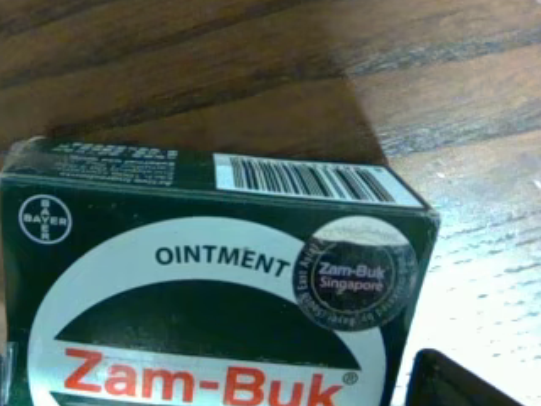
The surface at <196, 158> appears at a camera distance of 9 cm.
As the crow flies, the surface at <131, 344> to the surface at <196, 158> is 3 cm.
The range from the camera to the surface at <535, 82> is 10 cm.
